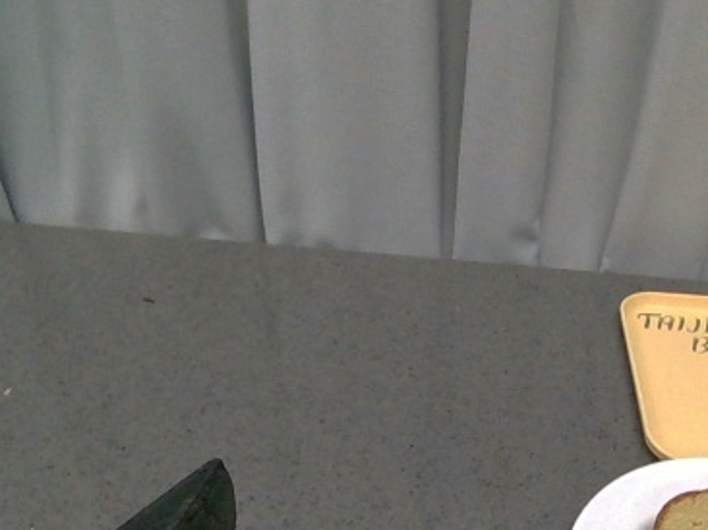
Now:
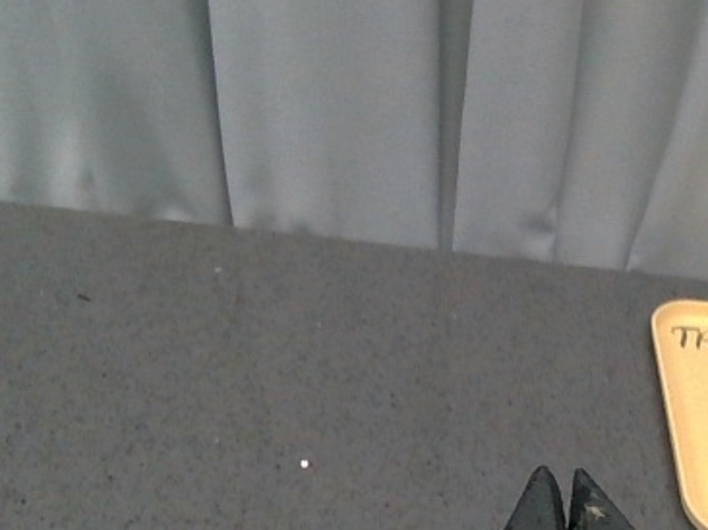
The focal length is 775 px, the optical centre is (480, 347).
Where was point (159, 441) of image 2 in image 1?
[225, 405]
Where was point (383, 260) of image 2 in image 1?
[395, 266]
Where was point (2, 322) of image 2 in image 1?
[83, 320]
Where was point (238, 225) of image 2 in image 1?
[271, 242]
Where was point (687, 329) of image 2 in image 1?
[650, 315]
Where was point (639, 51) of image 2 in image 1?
[602, 88]
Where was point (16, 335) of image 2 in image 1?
[96, 330]
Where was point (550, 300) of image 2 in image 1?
[536, 295]
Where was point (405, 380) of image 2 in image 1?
[419, 357]
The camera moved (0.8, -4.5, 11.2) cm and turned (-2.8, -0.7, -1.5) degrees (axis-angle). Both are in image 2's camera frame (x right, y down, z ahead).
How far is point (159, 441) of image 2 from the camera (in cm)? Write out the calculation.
In image 1: (225, 405)
Lens distortion: small
Without the rotation = (225, 405) rotated by (2.8, 0.7, 1.5) degrees = (235, 360)
Disparity in y = 360 − 441 = -81 px
Pixels from centre = 360 − 347 = 13 px
Depth = (focal length × move down − pixels from centre × move ahead) / disparity = (775 × (-4.5) − 13 × 11.2) / (-81) = (-3487.5 − 145.6) / (-81) = -3633.1 / (-81) = 44.9 cm
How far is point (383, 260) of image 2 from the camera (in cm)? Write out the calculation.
In image 1: (395, 266)
Lens distortion: small
Without the rotation = (395, 266) rotated by (2.8, 0.7, 1.5) degrees = (407, 226)
Disparity in y = 226 − 260 = -34 px
Pixels from centre = 226 − 347 = -121 px
Depth = (focal length × move down − pixels from centre × move ahead) / disparity = (775 × (-4.5) − (-121) × 11.2) / (-34) = (-3487.5 − (-1355.2)) / (-34) = -2132.3 / (-34) = 62.7 cm
